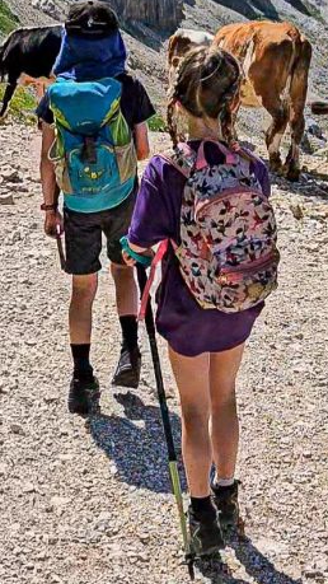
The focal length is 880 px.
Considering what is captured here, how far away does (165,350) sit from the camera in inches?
330

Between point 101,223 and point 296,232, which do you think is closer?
point 101,223

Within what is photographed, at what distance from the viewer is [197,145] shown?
487 cm

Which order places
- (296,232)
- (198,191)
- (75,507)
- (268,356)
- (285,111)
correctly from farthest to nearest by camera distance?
(285,111) > (296,232) > (268,356) > (75,507) > (198,191)

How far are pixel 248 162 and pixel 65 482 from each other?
2810mm

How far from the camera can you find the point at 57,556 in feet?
18.5

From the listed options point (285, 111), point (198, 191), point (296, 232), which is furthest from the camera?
point (285, 111)

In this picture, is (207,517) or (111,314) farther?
(111,314)

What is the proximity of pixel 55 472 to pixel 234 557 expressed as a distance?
4.98 ft

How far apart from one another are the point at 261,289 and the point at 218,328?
0.35m

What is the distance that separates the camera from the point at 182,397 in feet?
17.2

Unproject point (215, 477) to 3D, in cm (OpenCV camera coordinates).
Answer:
(35, 123, 604)

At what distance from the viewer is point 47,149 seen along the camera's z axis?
6.87 metres

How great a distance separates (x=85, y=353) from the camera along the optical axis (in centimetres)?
733

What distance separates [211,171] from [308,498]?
8.79 feet

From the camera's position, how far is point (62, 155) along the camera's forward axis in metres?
6.62

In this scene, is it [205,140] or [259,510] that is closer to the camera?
[205,140]

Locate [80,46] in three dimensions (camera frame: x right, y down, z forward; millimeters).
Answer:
(-620, -1828, 6476)

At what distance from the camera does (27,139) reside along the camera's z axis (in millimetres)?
15811

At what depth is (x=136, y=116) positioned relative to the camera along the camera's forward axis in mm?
6668

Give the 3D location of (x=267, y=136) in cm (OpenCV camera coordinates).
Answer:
(186, -278, 1562)

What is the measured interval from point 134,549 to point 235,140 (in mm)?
2640

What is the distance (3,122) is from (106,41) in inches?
473
